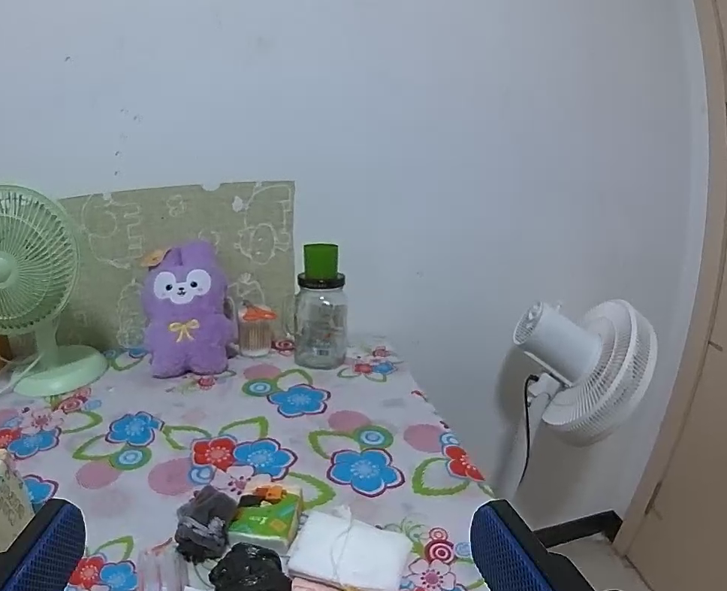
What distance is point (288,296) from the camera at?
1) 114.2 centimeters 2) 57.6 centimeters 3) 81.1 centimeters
3) 81.1 centimeters
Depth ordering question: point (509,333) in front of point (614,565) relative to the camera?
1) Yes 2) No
1) Yes
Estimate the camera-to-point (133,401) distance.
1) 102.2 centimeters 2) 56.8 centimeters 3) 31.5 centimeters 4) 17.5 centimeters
2) 56.8 centimeters
